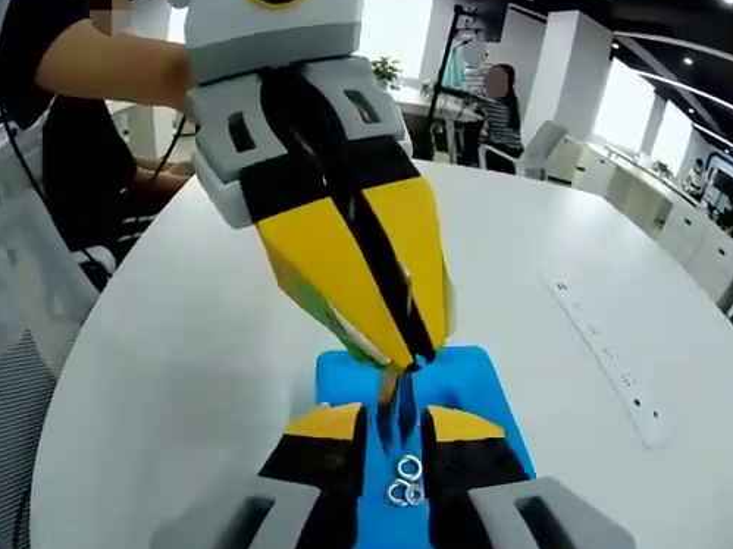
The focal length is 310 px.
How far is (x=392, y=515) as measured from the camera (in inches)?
6.12

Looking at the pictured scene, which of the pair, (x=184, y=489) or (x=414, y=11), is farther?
(x=414, y=11)

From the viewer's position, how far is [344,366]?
0.201 metres

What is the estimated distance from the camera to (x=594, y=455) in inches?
7.14

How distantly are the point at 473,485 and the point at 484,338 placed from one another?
249 millimetres

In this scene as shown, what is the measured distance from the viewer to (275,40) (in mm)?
96

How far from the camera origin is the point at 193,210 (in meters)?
0.426

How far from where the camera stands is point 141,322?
25.2 centimetres

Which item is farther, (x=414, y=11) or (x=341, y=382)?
(x=414, y=11)

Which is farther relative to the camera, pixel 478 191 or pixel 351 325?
pixel 478 191

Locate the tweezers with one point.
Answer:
(403,413)

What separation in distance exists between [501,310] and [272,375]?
25.1 centimetres

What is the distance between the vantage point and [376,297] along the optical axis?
0.235 feet

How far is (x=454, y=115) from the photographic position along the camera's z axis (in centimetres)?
192.8

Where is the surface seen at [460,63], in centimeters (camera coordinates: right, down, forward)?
(53.3, -126.6, 148.5)

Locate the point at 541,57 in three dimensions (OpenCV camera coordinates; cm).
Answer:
(235.4, -304.1, 302.7)

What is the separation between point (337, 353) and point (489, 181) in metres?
0.646

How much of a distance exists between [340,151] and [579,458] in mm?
284
